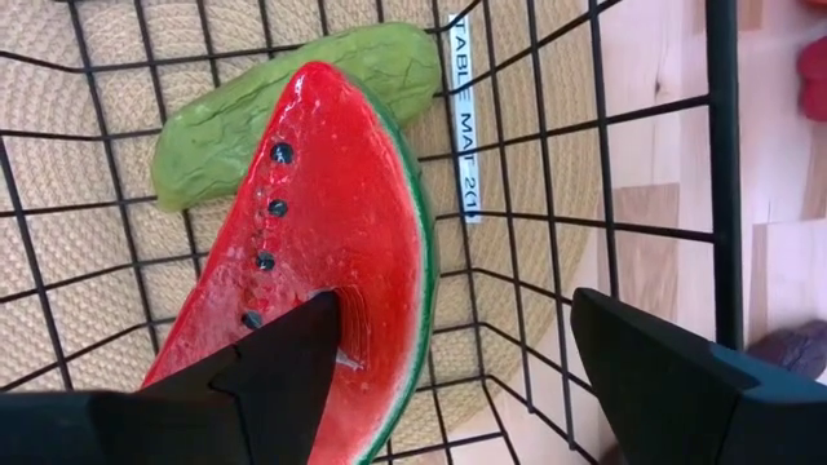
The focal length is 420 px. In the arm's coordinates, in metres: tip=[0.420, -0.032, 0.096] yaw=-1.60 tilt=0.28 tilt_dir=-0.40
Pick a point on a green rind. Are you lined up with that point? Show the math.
Green rind: pixel (411, 165)
Spot straight below the gripper: (418, 259)
Error right in the picture ≈ -0.012 m
Error up in the picture ≈ 0.037 m
Picture right, in the arm's axes = (cos(yaw), sin(yaw)) = (cos(-1.60), sin(-1.60)) = (-0.029, -1.000)
Picture up, in the arm's axes = (-sin(yaw), cos(yaw)) = (1.000, -0.029)
Move = error right · picture right + error up · picture up = -0.012 · (-0.029, -1.000) + 0.037 · (1.000, -0.029) = (0.037, 0.011) m
Goal = tip + move = (0.420, -0.032) + (0.037, 0.011) = (0.457, -0.021) m
Length of the move = √(0.037² + 0.011²) = 0.039 m
Lined up (within 0.02 m)? 0.039 ≥ 0.02, so no
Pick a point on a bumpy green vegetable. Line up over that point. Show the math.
Bumpy green vegetable: pixel (383, 53)
Spot straight below the gripper: (418, 259)
Error right in the picture ≈ -0.017 m
Error up in the picture ≈ 0.083 m
Picture right, in the arm's axes = (cos(yaw), sin(yaw)) = (cos(-1.60), sin(-1.60)) = (-0.029, -1.000)
Picture up, in the arm's axes = (-sin(yaw), cos(yaw)) = (1.000, -0.029)
Move = error right · picture right + error up · picture up = -0.017 · (-0.029, -1.000) + 0.083 · (1.000, -0.029) = (0.083, 0.015) m
Goal = tip + move = (0.420, -0.032) + (0.083, 0.015) = (0.503, -0.017) m
Length of the move = √(0.083² + 0.015²) = 0.084 m
Lined up before moving (within 0.02 m)? 0.084 ≥ 0.02, so no
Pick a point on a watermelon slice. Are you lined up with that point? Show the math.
Watermelon slice: pixel (328, 227)
Spot straight below the gripper: (418, 259)
Error right in the picture ≈ -0.033 m
Error up in the picture ≈ 0.022 m
Picture right, in the arm's axes = (cos(yaw), sin(yaw)) = (cos(-1.60), sin(-1.60)) = (-0.029, -1.000)
Picture up, in the arm's axes = (-sin(yaw), cos(yaw)) = (1.000, -0.029)
Move = error right · picture right + error up · picture up = -0.033 · (-0.029, -1.000) + 0.022 · (1.000, -0.029) = (0.023, 0.032) m
Goal = tip + move = (0.420, -0.032) + (0.023, 0.032) = (0.443, 0.000) m
Length of the move = √(0.023² + 0.032²) = 0.039 m
Lined up (within 0.02 m)? 0.039 ≥ 0.02, so no
